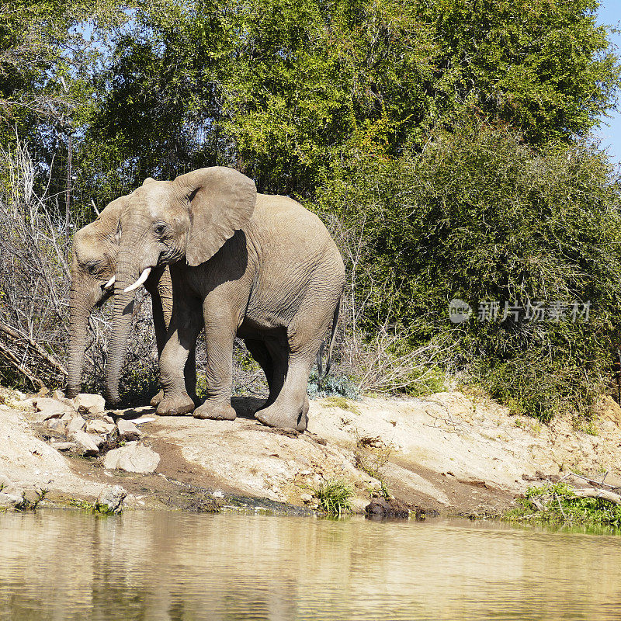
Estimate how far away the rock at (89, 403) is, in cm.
1942.2
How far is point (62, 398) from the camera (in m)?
20.484
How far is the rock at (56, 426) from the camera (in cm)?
1832.8
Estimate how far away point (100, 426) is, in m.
18.203
